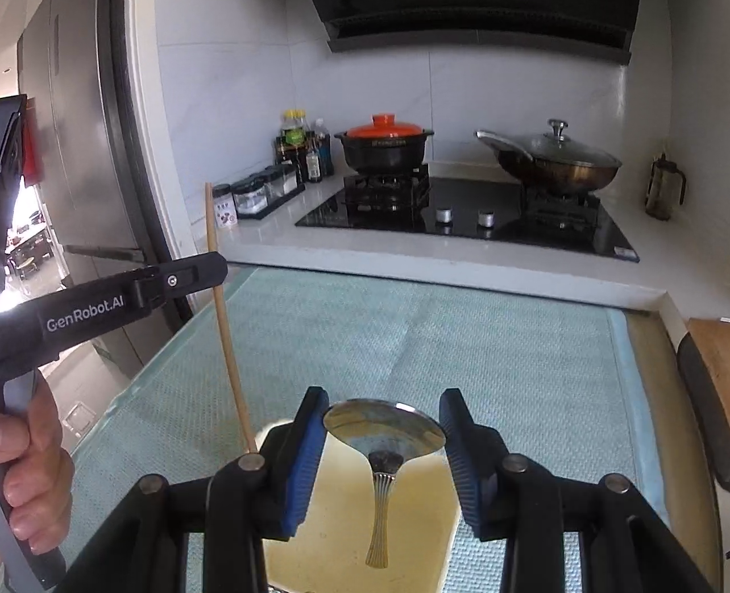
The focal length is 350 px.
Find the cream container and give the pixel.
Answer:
(428,552)

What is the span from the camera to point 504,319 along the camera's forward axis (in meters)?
0.529

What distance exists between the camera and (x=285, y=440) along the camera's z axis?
0.290ft

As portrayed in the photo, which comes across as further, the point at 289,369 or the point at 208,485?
the point at 289,369

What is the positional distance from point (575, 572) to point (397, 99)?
1.180m

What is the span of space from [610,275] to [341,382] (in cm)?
49.0

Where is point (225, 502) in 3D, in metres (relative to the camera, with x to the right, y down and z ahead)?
(-0.031, 0.044, 0.062)

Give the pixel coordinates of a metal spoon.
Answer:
[385, 436]

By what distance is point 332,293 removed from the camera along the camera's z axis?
638 millimetres

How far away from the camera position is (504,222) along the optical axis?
700 mm

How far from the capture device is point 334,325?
56.2cm

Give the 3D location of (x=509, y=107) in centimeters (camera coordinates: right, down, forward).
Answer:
(42.4, -57.1, 87.1)

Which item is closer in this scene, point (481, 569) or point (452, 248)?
point (481, 569)

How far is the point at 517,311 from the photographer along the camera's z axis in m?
0.538

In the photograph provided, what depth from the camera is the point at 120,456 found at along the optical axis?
1.178ft

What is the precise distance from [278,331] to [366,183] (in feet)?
1.525

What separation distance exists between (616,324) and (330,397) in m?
0.477

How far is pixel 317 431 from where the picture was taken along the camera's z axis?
10.3 centimetres

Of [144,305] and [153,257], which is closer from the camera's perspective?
[144,305]
